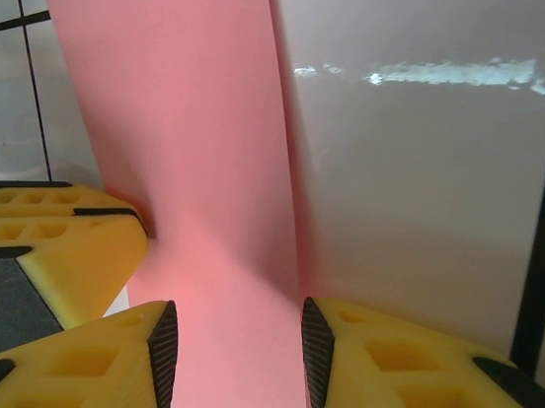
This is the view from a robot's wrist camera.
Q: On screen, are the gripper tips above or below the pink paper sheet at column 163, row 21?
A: In the photo, the gripper tips are below the pink paper sheet at column 163, row 21.
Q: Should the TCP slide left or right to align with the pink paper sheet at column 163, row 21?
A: Left, that's it.
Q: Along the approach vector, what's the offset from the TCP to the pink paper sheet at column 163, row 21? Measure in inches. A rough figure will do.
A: 2 inches from the fingertips.
